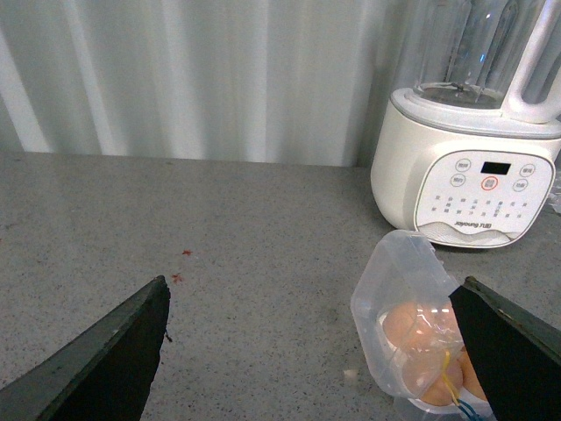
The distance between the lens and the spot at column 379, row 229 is 50.3 centimetres.
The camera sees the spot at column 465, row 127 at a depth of 38.5 centimetres.
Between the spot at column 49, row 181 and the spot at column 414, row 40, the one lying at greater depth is the spot at column 49, row 181.
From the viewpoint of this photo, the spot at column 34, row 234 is 45.1 centimetres away.
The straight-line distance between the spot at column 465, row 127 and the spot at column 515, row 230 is 14.8 centimetres.
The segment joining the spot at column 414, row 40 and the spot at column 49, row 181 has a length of 60.0 centimetres.
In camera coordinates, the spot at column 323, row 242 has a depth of 46.8 centimetres.
